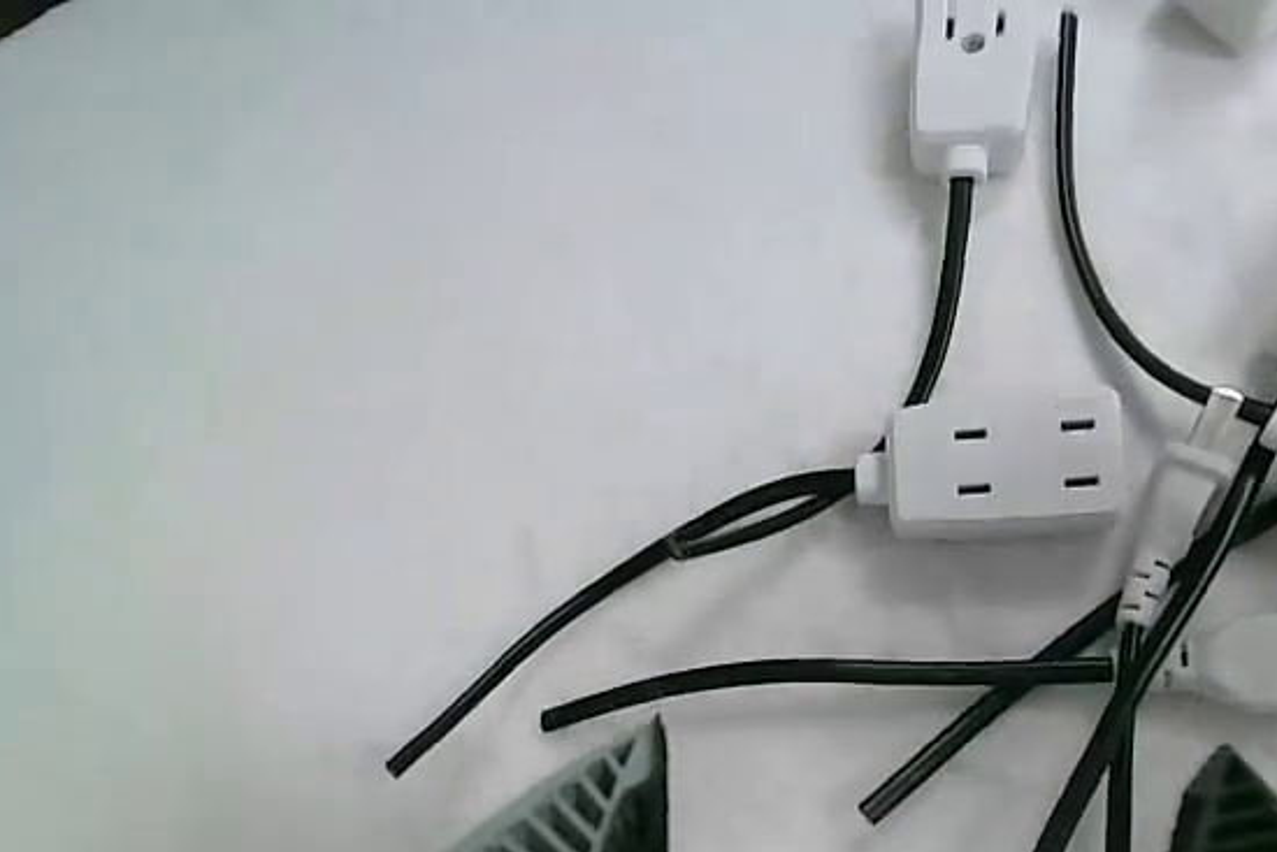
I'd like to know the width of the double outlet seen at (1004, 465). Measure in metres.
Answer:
0.03 metres
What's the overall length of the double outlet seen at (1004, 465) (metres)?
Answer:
0.05 metres
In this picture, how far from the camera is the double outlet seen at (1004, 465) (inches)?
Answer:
8 inches
